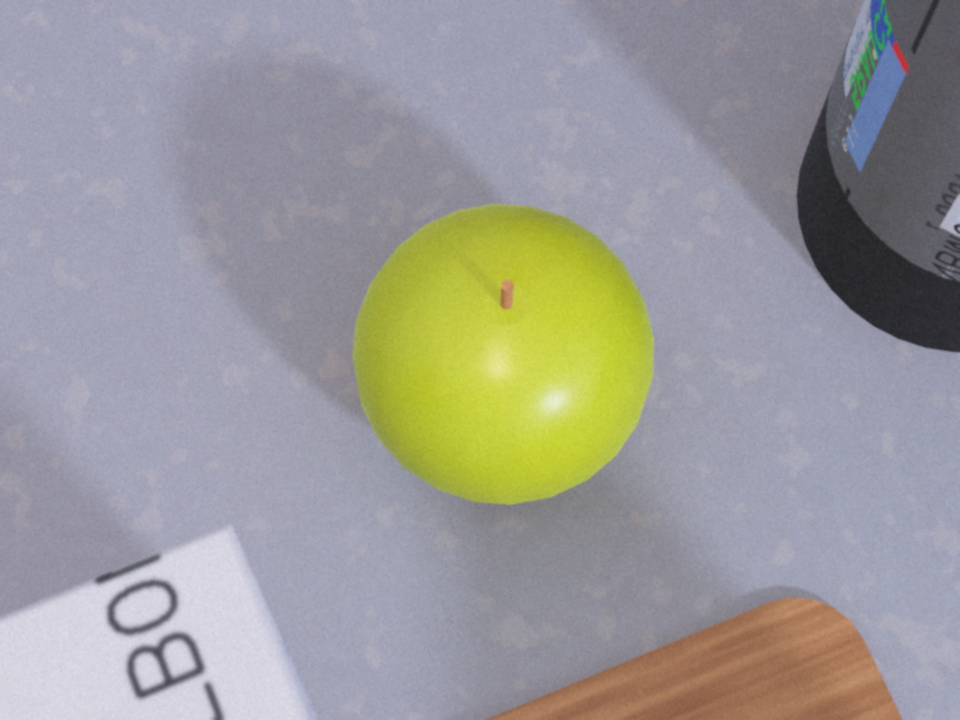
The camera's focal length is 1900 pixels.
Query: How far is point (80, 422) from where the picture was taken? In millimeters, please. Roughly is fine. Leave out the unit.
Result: 443
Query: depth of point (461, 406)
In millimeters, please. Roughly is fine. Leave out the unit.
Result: 388
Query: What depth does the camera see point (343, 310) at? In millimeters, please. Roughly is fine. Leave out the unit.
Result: 453
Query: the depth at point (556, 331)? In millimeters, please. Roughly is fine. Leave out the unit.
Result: 388
